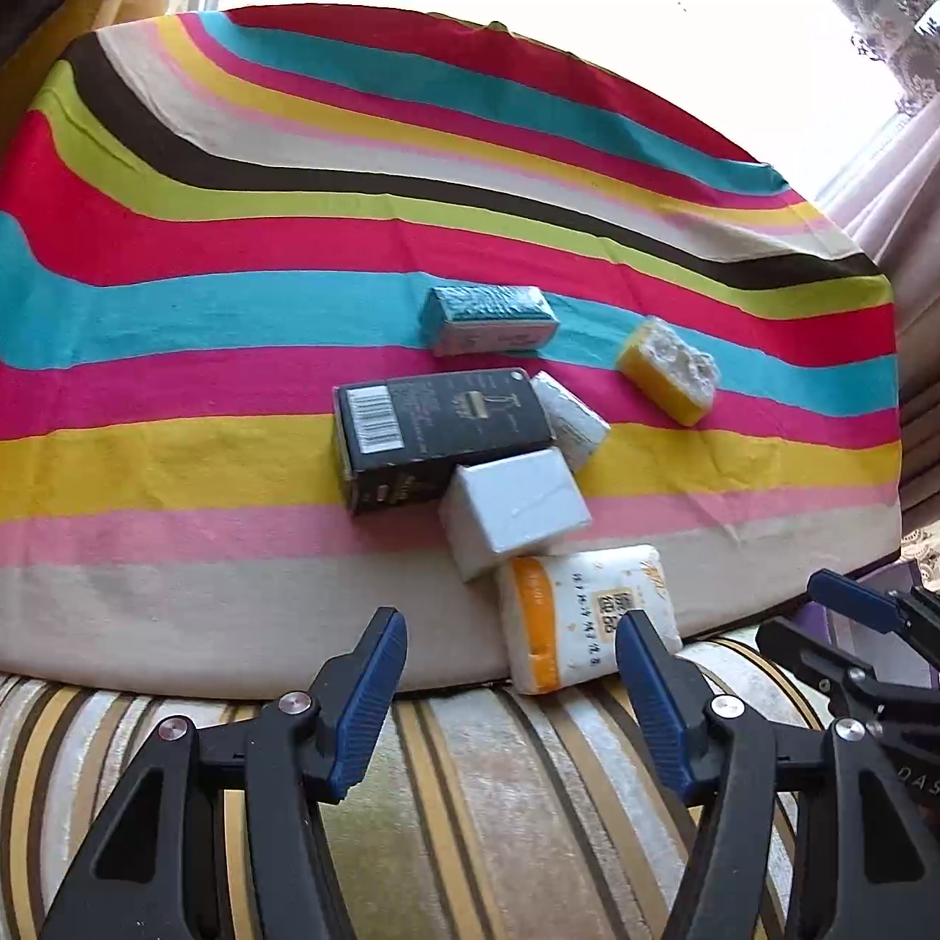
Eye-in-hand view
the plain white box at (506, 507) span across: 3 centimeters
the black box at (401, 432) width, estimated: 4 centimeters
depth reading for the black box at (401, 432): 15 centimeters
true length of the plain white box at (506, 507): 5 centimeters
